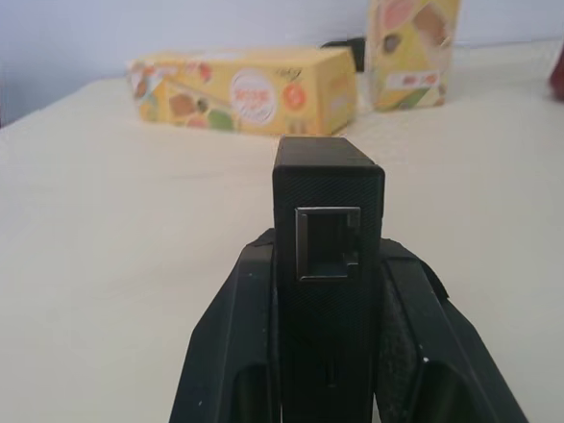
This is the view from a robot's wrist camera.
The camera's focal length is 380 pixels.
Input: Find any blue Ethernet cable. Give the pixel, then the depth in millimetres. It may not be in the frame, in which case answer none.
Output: none
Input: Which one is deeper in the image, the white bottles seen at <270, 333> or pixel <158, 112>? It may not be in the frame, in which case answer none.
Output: none
Input: How far is the box seen at <328, 269> from where the picture was taken, in millimetres? It may not be in the frame, in which case answer none.
Output: Around 72 millimetres.
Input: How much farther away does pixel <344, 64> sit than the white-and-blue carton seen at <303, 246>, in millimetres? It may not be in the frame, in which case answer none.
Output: none
